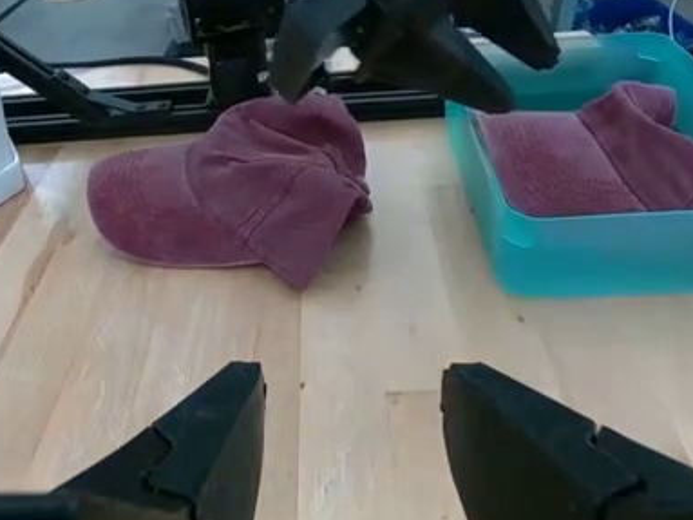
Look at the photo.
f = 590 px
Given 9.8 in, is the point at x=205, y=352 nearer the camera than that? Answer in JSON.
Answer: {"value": false}
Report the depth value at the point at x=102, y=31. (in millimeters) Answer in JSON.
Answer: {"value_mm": 2660}
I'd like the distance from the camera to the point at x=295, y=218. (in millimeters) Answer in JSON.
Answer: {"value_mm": 385}
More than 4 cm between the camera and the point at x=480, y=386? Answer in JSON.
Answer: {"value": true}
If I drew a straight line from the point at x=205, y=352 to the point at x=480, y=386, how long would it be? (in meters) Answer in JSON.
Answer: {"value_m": 0.277}
